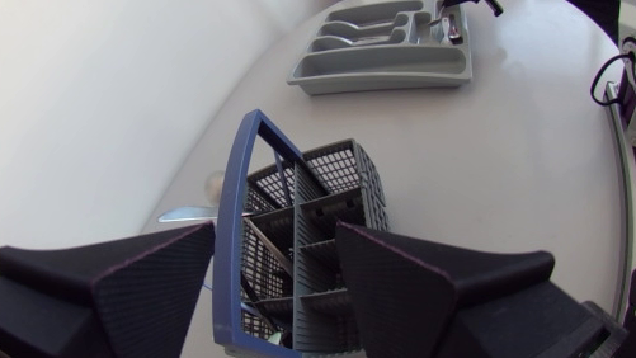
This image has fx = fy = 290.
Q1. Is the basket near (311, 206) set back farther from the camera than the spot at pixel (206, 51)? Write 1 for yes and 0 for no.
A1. 0

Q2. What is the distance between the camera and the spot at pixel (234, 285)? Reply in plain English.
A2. In this image, the depth of the spot at pixel (234, 285) is roughly 160mm.

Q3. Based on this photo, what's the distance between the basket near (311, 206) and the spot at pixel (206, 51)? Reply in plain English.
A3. The direct distance between the basket near (311, 206) and the spot at pixel (206, 51) works out to 617mm.

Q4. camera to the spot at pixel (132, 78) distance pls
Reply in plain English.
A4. Measured from the camera, the spot at pixel (132, 78) is 541mm away.

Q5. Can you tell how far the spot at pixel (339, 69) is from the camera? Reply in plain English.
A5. The z-distance from the camera to the spot at pixel (339, 69) is 577mm.

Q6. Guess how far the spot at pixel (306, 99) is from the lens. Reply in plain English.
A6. The spot at pixel (306, 99) sits 592mm from the camera.

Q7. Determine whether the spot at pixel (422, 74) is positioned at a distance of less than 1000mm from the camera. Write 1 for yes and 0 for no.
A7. 1

